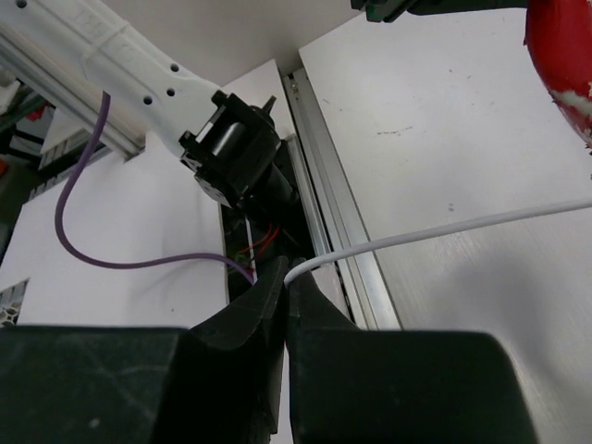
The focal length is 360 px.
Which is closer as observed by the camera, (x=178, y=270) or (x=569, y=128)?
(x=569, y=128)

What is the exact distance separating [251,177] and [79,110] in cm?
40.6

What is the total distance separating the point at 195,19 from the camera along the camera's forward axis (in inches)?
20.75

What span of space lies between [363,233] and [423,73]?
0.224 m

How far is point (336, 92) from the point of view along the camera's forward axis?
500 millimetres

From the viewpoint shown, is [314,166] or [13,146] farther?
[13,146]

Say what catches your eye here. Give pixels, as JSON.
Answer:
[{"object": "thin white cable", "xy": [444, 229]}]

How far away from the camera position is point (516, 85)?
0.380 metres

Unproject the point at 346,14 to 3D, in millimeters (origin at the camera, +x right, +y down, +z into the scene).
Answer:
(66, -319, 561)

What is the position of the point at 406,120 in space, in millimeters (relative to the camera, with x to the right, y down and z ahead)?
(119, -115, 422)

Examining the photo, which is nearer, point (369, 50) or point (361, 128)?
point (361, 128)

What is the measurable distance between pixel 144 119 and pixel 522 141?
34.7 cm

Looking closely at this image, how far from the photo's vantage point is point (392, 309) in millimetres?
322

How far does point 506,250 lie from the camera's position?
0.305m

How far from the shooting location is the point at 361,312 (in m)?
0.333

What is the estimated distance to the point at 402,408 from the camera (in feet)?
0.095

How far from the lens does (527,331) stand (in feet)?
0.886

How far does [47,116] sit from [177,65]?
1172 mm
